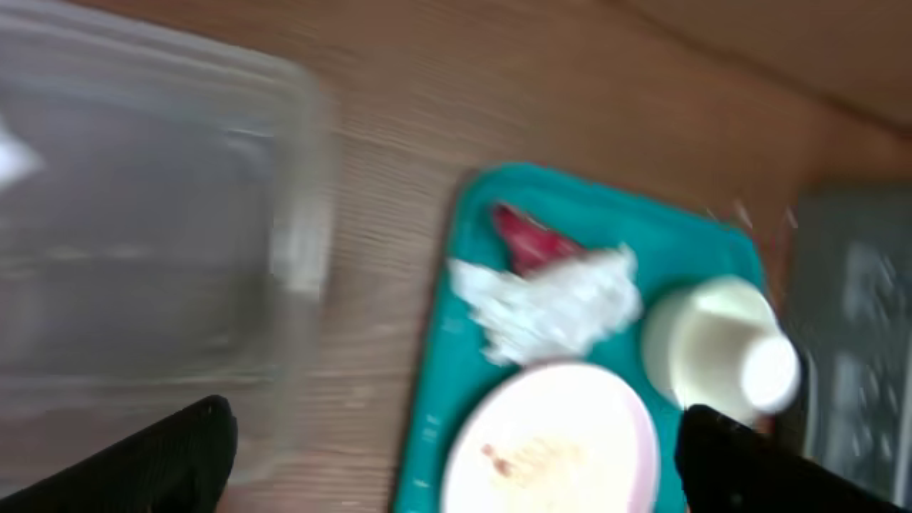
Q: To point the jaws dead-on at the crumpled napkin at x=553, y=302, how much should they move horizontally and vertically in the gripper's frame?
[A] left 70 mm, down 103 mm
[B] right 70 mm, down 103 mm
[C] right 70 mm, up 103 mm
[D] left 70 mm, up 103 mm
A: B
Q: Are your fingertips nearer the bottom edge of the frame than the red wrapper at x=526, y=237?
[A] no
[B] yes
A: B
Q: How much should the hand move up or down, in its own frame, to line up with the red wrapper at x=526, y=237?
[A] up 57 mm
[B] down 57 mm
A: B
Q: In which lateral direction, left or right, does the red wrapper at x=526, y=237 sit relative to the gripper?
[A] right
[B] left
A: A
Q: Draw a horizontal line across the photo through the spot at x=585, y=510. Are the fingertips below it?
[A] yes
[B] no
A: B
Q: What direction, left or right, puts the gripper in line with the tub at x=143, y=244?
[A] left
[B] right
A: A
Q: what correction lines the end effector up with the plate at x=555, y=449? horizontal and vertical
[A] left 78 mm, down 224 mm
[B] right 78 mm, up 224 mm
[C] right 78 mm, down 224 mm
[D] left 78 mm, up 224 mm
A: C
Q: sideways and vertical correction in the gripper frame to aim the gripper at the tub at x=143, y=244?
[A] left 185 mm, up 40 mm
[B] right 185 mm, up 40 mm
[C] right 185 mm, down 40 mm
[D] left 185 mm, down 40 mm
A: D
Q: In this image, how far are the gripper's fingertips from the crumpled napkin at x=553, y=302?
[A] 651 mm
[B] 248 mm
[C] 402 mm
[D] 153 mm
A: B
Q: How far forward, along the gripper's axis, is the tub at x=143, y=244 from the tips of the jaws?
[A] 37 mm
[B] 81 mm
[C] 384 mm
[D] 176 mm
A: D
